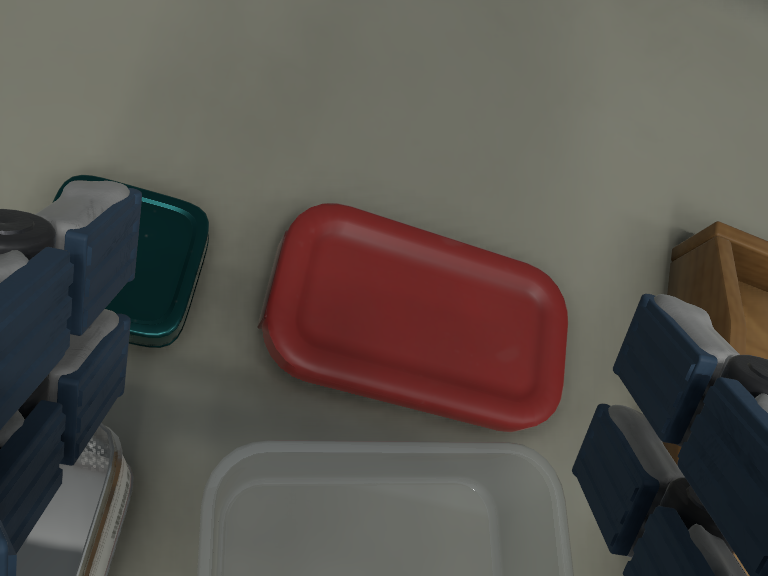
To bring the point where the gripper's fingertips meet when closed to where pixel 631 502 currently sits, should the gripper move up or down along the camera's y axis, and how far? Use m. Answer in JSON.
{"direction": "down", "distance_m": 0.027}

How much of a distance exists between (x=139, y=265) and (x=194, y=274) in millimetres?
27

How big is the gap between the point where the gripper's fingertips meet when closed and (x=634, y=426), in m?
0.057

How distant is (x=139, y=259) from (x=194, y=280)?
0.029 metres

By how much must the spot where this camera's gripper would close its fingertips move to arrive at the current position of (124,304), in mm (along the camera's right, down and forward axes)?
(-124, -7, 198)

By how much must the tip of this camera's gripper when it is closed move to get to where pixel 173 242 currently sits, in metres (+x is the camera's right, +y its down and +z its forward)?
(-0.106, -0.038, 0.216)

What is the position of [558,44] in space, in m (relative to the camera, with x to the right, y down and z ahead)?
(0.124, -0.173, 0.508)

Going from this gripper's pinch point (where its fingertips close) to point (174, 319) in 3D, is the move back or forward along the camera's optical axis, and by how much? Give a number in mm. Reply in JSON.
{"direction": "forward", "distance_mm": 202}

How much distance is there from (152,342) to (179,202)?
0.242 ft

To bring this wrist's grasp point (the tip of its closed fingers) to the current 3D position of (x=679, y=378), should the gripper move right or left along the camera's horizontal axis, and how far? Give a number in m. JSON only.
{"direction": "right", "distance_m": 0.056}

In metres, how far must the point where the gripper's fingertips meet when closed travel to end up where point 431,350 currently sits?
0.236

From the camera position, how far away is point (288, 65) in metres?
0.440

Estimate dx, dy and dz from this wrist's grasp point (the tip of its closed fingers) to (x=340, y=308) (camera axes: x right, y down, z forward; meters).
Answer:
(-0.021, -0.004, 0.224)

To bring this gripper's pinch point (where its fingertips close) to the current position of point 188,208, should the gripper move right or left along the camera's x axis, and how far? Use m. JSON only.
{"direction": "left", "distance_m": 0.100}

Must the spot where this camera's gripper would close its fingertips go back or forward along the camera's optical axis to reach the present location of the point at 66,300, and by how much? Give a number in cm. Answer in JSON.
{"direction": "back", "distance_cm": 3.7}

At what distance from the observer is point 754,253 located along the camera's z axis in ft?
1.428

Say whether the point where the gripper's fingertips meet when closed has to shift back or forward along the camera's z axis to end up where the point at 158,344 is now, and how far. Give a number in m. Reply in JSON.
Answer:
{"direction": "forward", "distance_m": 0.209}

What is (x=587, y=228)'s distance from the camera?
1.507ft

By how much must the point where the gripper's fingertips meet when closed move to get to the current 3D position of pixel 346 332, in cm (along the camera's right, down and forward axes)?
(-1.8, 0.8, 22.1)

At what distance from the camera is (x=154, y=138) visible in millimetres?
399
